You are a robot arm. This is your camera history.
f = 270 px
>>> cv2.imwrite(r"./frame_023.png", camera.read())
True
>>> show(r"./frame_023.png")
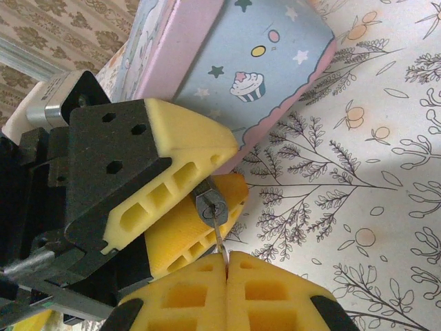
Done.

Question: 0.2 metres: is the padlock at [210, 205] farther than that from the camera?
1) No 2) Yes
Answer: 1

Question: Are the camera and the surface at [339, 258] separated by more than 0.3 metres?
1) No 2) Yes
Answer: 1

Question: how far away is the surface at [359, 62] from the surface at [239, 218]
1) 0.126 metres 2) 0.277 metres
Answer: 1

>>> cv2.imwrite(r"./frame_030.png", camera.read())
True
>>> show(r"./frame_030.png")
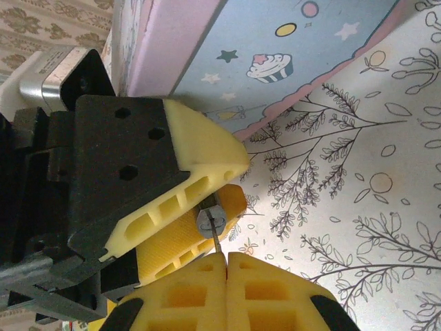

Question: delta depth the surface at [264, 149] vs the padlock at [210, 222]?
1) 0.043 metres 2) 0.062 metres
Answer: 2

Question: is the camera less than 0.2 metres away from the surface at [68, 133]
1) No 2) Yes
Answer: 2

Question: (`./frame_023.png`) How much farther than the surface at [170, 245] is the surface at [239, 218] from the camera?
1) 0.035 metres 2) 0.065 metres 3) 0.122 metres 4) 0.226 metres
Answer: 2

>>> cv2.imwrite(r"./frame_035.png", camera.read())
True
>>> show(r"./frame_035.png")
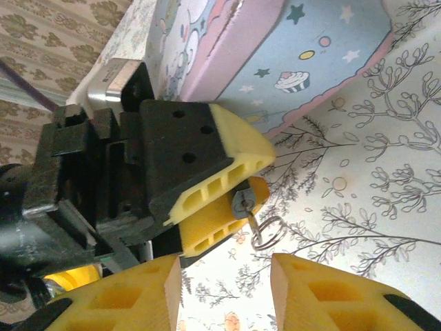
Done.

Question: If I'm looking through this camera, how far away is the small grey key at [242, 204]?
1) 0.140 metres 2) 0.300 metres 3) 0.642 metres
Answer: 1

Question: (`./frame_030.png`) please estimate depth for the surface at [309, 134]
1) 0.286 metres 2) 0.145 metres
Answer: 2

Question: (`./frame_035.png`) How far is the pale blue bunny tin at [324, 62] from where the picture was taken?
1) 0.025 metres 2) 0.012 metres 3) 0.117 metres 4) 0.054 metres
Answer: 3

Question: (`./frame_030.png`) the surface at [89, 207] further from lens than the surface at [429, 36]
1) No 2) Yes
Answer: 1

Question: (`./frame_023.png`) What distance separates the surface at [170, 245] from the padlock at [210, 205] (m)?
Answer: 0.028 metres

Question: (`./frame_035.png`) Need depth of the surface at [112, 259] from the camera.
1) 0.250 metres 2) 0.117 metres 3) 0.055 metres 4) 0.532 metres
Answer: 2

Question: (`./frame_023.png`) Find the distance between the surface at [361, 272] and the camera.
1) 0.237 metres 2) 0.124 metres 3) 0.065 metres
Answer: 2

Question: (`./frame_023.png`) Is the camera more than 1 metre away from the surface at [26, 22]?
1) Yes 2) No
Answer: 2

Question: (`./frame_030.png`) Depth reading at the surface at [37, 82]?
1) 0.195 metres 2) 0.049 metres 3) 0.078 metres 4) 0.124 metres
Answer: 4

